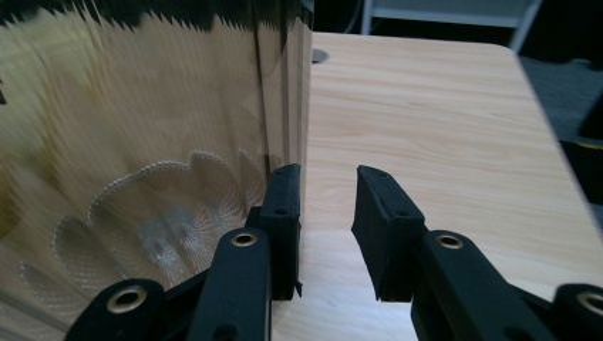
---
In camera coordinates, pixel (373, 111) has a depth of 30.3 centimeters.
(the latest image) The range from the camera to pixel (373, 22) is 171.5 centimeters.
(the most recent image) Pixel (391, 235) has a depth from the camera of 7.4 centimeters.
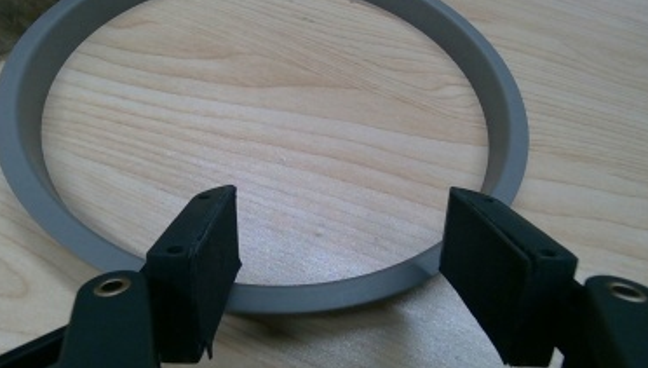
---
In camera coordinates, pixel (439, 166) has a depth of 15.6 centimeters.
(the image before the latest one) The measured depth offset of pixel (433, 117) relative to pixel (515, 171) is 5.6 centimeters.
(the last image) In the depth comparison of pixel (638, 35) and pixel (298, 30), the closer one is pixel (298, 30).
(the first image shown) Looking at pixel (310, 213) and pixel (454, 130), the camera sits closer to pixel (310, 213).
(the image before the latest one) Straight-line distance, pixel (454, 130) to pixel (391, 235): 23.9 centimeters.
